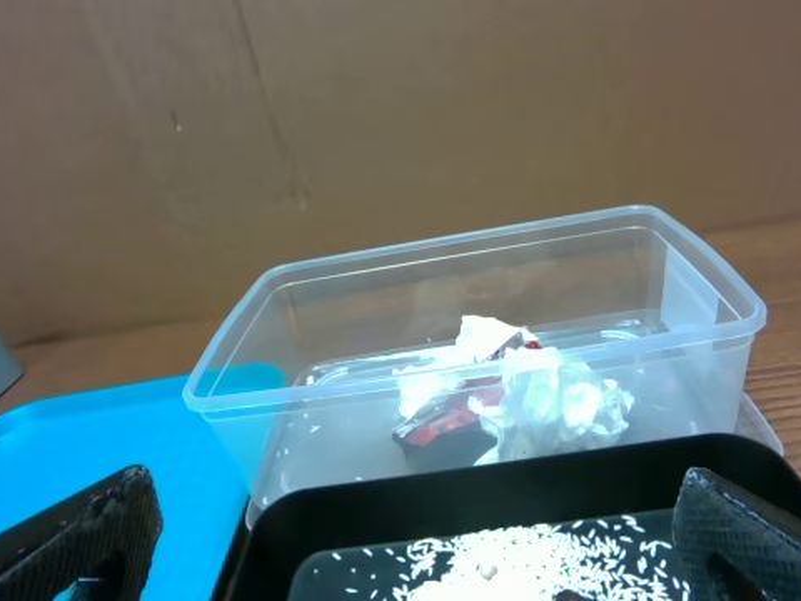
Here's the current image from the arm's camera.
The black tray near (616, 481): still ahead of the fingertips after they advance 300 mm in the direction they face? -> no
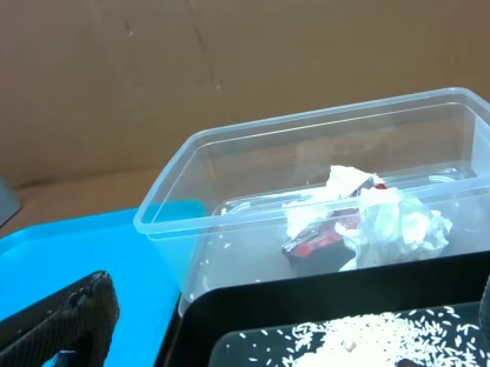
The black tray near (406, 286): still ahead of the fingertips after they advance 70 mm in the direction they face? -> yes
